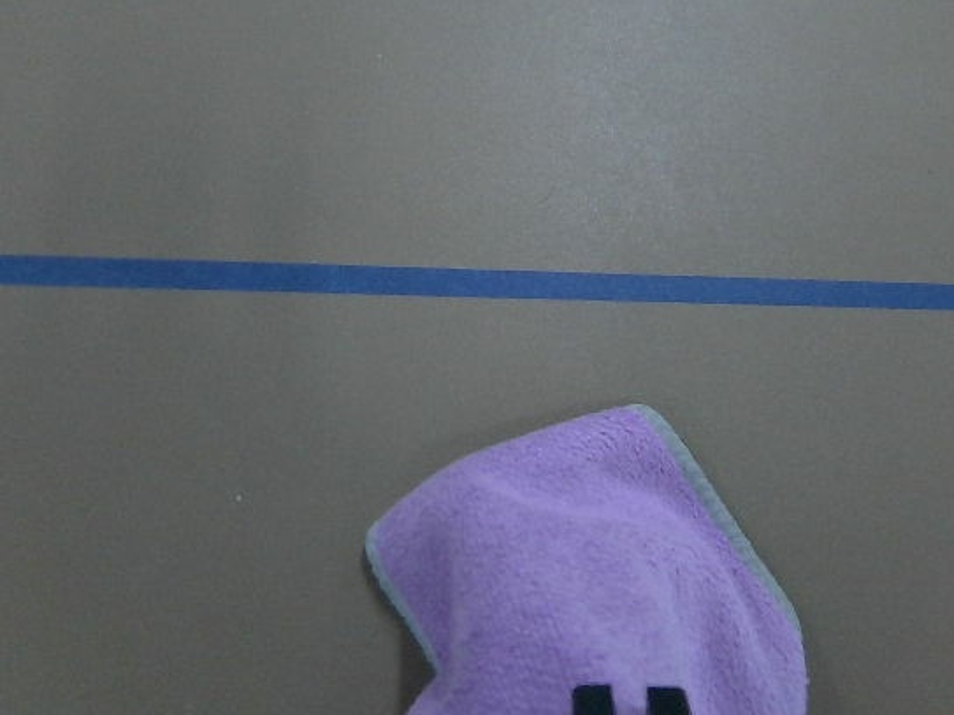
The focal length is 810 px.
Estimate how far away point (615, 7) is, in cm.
32.3
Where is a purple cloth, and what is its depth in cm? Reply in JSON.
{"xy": [568, 557], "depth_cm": 20.9}
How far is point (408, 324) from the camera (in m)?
0.268
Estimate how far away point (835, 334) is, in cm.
28.7
